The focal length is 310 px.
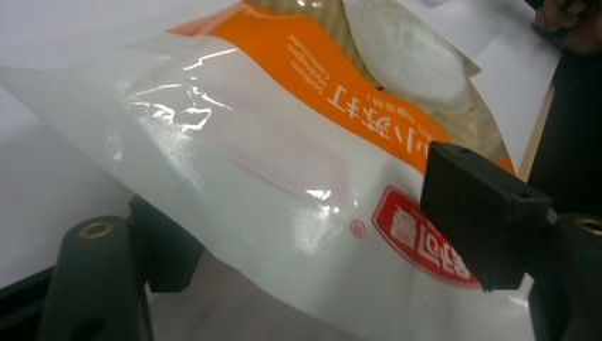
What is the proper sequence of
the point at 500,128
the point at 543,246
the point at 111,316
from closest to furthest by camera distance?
the point at 111,316 < the point at 543,246 < the point at 500,128

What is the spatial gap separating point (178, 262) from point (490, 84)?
29.1 centimetres

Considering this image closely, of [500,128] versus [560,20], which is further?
[560,20]

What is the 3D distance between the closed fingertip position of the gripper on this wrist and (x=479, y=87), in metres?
0.209

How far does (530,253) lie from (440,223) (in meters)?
0.027

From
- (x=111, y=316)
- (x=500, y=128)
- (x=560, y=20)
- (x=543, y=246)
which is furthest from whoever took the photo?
(x=560, y=20)

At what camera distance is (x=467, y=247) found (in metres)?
0.089

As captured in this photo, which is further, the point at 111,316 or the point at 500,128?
the point at 500,128

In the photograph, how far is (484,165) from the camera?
3.51 inches

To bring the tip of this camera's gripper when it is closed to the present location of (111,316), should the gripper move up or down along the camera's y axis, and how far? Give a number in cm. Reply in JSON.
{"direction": "down", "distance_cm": 2.1}

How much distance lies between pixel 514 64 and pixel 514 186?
1.050 ft

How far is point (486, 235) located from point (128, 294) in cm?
8.4

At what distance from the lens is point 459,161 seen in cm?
9.2

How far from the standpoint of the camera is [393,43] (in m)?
0.210

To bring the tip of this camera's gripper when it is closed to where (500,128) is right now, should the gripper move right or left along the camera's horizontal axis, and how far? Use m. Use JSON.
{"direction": "right", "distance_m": 0.144}

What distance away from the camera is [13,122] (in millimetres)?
104

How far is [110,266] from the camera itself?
0.058 m

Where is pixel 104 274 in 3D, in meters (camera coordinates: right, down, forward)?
(-0.036, 0.019, 0.056)

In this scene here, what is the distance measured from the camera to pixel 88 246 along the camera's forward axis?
0.064 metres

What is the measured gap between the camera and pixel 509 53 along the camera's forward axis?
0.328 m

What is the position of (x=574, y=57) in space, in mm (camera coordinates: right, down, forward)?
(349, -145, 391)

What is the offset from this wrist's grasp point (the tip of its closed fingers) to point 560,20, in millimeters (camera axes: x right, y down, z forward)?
(284, -172, 236)

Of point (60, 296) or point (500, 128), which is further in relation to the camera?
point (500, 128)

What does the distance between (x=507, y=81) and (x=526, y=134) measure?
0.066 metres

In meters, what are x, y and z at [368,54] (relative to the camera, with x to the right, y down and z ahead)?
(0.042, -0.073, 0.194)

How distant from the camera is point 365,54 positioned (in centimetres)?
19.2

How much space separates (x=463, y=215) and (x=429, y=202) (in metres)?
0.017
